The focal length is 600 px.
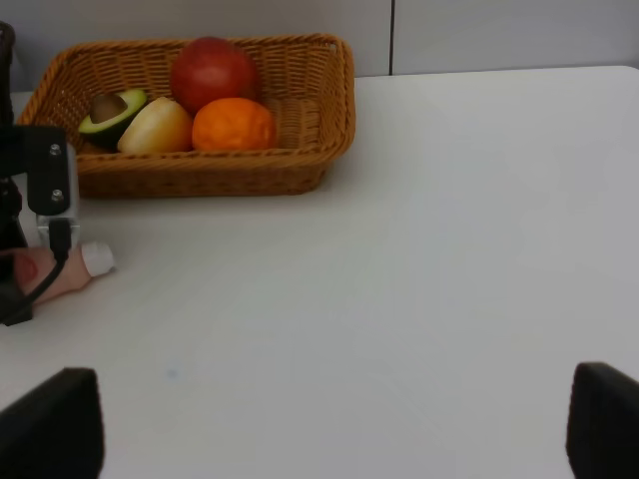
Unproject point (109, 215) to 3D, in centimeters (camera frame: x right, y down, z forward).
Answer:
(-18.3, -2.6, 53.1)

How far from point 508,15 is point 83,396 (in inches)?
24.20

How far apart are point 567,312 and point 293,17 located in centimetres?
39.1

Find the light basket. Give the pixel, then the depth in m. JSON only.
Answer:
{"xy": [338, 100], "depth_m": 0.533}

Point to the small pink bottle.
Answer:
(69, 272)

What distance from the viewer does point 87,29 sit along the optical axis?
0.625 m

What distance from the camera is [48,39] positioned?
0.633m

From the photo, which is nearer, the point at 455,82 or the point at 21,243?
the point at 21,243

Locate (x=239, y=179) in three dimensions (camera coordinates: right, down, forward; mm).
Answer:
(-66, -55, 503)

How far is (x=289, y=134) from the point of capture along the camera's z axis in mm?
597

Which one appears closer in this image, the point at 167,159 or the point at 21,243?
the point at 21,243

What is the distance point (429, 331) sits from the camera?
0.427 metres

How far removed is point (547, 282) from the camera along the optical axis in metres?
0.451

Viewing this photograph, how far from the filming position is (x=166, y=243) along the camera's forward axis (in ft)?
1.650

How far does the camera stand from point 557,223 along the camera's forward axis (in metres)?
0.493

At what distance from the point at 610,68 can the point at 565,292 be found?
1.080 feet

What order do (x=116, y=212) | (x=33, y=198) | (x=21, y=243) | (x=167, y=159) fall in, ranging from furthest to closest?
(x=116, y=212)
(x=167, y=159)
(x=21, y=243)
(x=33, y=198)

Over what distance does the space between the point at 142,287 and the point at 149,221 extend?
0.076m

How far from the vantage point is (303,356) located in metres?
0.418
